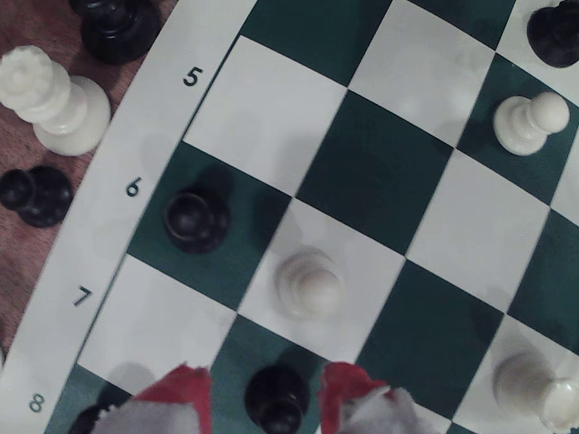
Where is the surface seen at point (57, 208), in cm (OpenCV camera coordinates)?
(-6.8, -0.3, 18.5)

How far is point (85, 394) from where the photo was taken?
0.613 feet

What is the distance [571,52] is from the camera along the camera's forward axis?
0.621ft

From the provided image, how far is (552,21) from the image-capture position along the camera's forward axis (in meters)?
0.186

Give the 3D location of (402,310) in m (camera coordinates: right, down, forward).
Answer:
(0.034, 0.028, 0.192)

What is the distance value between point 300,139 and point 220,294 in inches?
2.00

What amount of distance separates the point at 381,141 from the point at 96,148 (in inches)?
3.35

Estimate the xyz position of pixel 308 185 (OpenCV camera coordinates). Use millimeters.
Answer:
(5, -9, 193)

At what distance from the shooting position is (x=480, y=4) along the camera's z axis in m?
0.200

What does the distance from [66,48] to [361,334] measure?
0.127m

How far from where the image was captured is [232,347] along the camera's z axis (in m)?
0.190

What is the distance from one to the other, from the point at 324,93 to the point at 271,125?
1.9 cm

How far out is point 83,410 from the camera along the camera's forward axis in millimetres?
184

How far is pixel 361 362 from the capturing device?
0.191 metres

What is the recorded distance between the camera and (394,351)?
19.2 cm

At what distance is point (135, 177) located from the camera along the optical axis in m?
0.191

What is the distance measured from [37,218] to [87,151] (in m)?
0.026

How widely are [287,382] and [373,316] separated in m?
0.032
